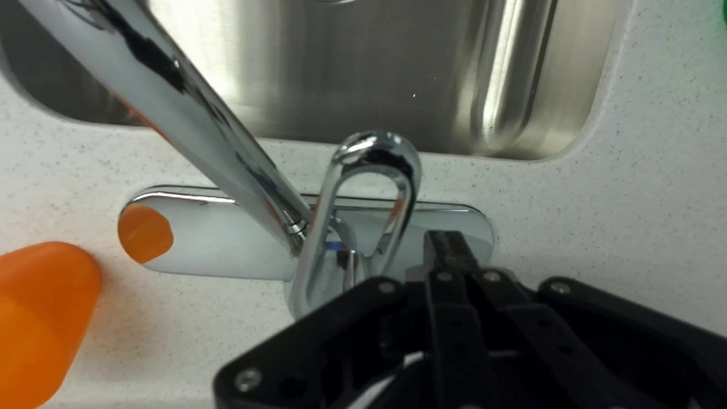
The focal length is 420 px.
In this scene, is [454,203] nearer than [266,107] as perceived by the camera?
Yes

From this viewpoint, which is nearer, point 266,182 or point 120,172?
point 266,182

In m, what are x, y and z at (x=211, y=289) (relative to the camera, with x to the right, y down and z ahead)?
(-0.108, 0.059, 0.292)

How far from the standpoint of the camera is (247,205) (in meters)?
0.197

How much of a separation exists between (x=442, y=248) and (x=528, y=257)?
0.677 ft

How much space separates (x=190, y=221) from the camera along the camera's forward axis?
26.8cm

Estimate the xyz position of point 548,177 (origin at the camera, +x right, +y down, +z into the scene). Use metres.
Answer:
(0.134, -0.020, 0.306)

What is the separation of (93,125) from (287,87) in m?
0.184

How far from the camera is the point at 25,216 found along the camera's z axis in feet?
0.844

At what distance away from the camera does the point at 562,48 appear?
0.357 m

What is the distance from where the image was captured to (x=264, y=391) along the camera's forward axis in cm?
8.4

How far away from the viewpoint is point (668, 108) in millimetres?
304

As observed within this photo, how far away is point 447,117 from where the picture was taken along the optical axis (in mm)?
425

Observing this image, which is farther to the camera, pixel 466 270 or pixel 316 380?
pixel 466 270

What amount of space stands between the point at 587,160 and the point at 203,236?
0.909 ft

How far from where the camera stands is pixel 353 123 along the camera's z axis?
1.363 feet

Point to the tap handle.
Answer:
(322, 221)

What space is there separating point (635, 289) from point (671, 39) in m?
0.199
